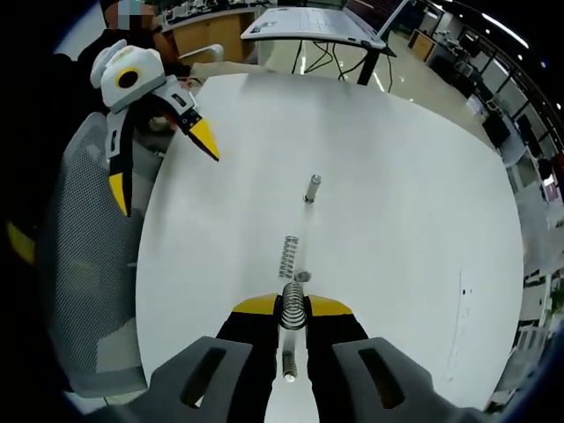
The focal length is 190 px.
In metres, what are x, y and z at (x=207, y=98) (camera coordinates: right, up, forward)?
(-0.178, 0.257, 0.320)

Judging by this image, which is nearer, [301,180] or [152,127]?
[301,180]

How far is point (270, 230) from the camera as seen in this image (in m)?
0.24

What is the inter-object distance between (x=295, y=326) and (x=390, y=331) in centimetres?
21.2

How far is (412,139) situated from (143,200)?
538 millimetres

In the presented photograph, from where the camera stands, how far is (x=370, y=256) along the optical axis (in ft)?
0.78

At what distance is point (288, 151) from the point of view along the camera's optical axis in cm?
28.0

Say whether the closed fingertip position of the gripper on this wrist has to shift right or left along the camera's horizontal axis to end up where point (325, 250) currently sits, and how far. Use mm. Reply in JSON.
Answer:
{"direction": "right", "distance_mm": 43}

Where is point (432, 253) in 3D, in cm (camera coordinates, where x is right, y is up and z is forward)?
(24.0, -6.3, 24.2)

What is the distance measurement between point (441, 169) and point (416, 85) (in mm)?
2802

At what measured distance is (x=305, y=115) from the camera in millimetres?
309

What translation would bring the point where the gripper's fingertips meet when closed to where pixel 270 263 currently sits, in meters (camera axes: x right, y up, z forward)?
(-0.027, 0.002, 0.103)

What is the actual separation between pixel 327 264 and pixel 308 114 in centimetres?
26.5

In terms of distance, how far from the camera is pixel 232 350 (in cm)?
5.3

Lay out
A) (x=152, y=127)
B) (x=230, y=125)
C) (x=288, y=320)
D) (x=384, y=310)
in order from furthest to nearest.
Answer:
(x=152, y=127) > (x=230, y=125) > (x=384, y=310) > (x=288, y=320)

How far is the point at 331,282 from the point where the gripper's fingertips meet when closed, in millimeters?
113

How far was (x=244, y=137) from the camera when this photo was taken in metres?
0.29

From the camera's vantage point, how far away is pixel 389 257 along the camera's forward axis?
9.35 inches

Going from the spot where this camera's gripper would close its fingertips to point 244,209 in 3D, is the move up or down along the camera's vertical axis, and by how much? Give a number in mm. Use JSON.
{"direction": "up", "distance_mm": 71}

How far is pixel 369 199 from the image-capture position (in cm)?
26.3

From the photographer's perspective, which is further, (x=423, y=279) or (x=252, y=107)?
(x=252, y=107)

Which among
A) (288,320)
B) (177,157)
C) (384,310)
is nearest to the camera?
(288,320)

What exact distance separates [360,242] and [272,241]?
0.12m

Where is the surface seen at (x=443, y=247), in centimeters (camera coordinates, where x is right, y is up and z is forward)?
(27.6, -5.6, 24.6)

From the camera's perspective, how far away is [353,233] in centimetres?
24.6

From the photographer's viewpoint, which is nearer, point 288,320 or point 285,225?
point 288,320

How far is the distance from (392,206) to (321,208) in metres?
0.12
